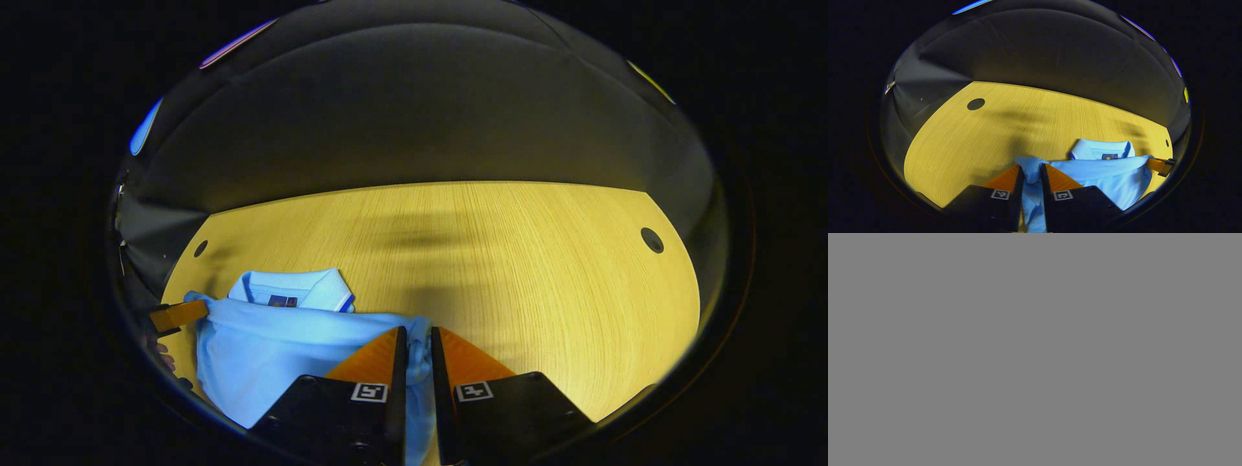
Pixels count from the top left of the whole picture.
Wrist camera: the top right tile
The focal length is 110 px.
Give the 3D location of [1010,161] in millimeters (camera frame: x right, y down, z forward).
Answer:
(-41, 81, 154)

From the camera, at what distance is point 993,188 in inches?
2.56

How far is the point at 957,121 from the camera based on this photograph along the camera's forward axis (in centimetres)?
20.4

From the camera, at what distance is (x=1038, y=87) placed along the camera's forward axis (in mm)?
302

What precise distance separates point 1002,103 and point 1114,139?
29.8 cm

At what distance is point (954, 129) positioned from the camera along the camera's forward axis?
18.5 centimetres

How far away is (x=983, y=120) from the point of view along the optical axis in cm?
21.3

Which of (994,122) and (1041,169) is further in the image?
(994,122)

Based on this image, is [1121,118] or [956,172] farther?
[1121,118]

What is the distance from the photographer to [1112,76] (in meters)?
0.182

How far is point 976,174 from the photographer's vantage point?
0.417 ft

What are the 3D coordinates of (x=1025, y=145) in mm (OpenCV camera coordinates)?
(-15, 54, 177)

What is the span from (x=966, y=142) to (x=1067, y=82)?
292 millimetres

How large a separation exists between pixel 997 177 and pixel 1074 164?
118mm

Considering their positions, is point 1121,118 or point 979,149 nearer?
point 979,149

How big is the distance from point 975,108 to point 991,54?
171 millimetres

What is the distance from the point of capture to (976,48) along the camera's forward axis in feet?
0.620
